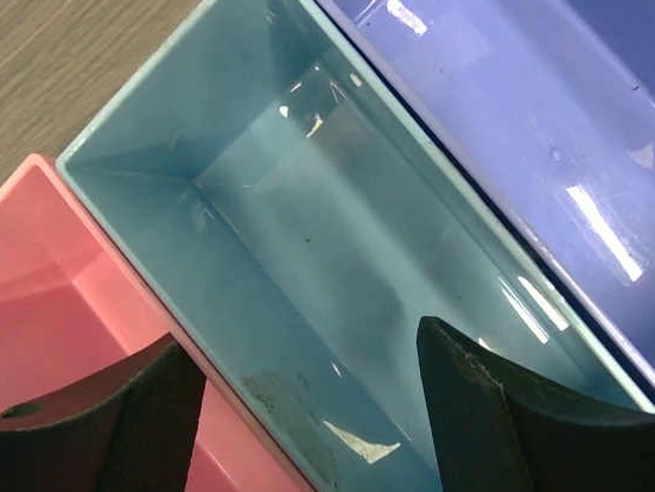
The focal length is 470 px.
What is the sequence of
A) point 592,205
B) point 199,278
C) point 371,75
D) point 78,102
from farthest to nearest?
1. point 78,102
2. point 592,205
3. point 199,278
4. point 371,75

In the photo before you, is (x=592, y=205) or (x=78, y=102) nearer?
(x=592, y=205)

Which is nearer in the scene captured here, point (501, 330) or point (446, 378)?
point (446, 378)

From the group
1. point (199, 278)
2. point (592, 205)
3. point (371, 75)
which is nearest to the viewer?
point (371, 75)

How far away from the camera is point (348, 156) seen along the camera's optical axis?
0.564ft

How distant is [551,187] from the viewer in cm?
15.8

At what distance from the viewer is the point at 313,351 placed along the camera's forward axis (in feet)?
0.539

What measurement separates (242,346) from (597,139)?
13.2cm

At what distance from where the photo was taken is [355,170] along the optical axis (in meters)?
0.172

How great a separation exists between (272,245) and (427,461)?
0.333 ft

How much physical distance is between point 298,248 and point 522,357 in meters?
0.091

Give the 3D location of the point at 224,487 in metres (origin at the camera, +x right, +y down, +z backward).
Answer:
(-0.043, 0.101, -0.190)

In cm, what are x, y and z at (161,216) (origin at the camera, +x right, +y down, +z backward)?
(-5.1, -0.9, -14.3)

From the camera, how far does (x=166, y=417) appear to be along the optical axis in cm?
10.2

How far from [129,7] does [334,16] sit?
0.122m

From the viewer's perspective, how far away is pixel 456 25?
0.532 ft

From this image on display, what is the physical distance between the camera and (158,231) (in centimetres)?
13.4

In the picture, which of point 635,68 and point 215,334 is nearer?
point 215,334

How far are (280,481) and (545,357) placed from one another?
0.116 metres

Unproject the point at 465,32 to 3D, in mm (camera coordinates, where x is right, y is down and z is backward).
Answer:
(47, -73, -161)

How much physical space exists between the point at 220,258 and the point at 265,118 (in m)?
0.057

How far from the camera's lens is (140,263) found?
11.4 cm

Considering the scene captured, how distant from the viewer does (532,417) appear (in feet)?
0.231
